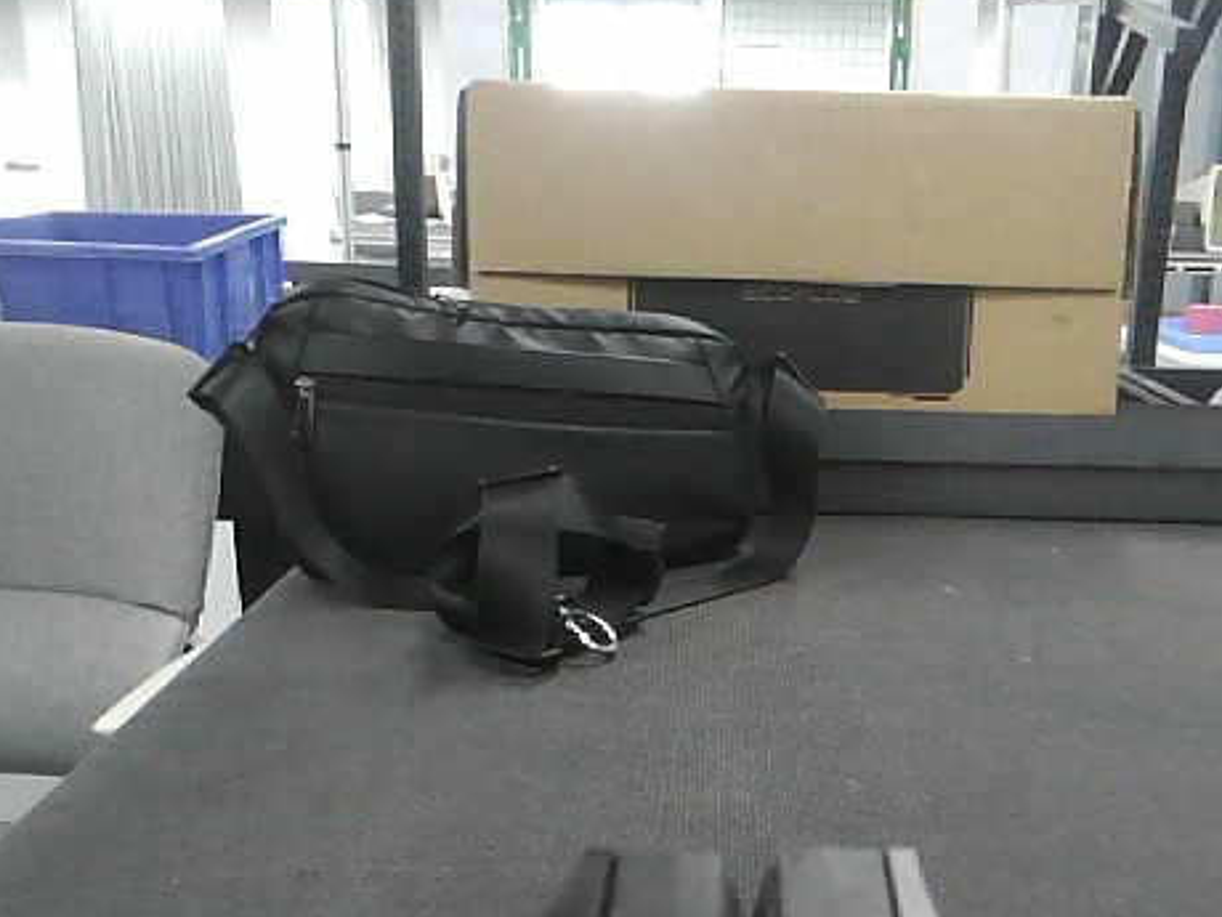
Which horizontal direction in the frame leads the blue bin located at <184, 277> to the black strap bag located at <532, 429>?
Right
Would the gripper, opening to 80 cm, be too small for the black strap bag located at <532, 429>?
Nope
Should the blue bin located at <184, 277> go down or up in the frame in order to reach the black strap bag located at <532, 429>?
Down
quick depth q: does the black strap bag located at <532, 429> need to go farther from the cam or closer to the cam to get to the blue bin located at <184, 277>?
Farther
